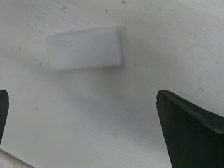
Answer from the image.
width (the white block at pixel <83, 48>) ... 1.3 inches
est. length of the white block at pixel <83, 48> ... 2.6 inches
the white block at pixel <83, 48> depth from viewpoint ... 8.5 inches
